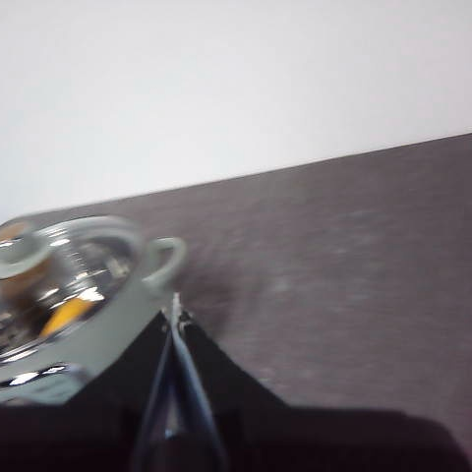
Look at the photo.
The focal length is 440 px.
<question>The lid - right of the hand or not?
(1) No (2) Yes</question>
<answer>1</answer>
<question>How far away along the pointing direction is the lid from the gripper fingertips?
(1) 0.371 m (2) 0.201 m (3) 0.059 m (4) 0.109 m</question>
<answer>1</answer>
